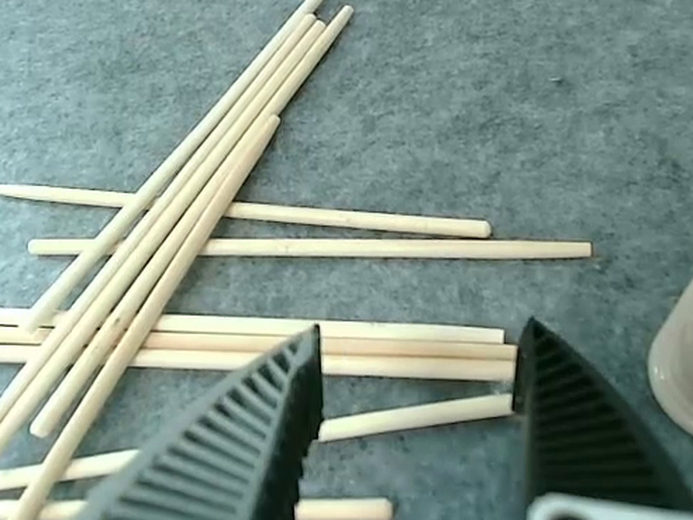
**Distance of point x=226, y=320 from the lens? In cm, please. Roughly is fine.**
It's about 20 cm away.

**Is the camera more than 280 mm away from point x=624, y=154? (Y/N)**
N

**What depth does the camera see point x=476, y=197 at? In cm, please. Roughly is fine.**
The camera is 20 cm from point x=476, y=197.

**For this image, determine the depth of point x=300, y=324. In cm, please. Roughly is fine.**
Point x=300, y=324 sits about 19 cm away.

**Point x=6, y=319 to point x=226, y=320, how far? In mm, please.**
Estimated: 77 mm.

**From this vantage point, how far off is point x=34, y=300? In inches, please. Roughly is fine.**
9 in or so.

